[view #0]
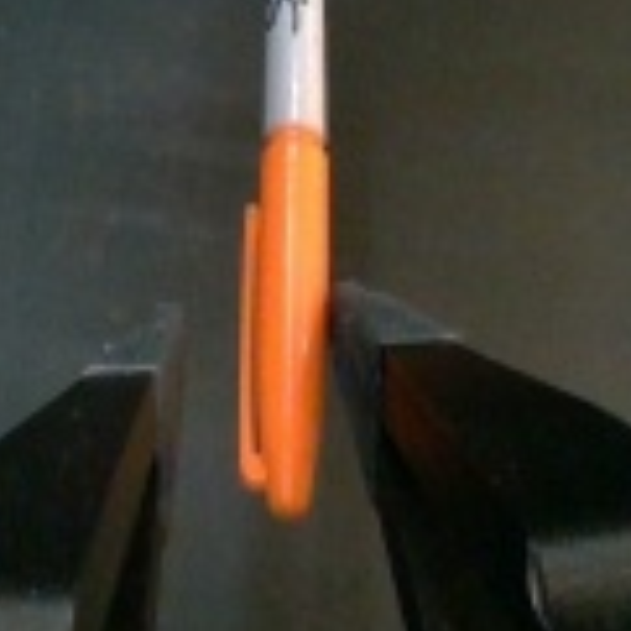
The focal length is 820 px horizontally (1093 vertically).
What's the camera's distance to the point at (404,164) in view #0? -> 300 millimetres.
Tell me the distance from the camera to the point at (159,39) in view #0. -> 289 millimetres.
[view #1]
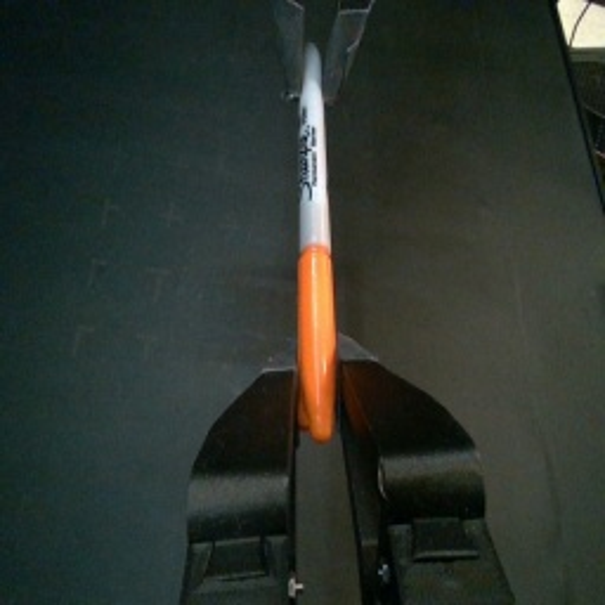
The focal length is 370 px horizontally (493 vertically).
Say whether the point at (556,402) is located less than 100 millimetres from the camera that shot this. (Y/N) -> N.
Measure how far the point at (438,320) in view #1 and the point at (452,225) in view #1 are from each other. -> 73 millimetres.
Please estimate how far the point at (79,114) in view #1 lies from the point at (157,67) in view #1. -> 76 millimetres.
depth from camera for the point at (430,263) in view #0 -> 295 millimetres.
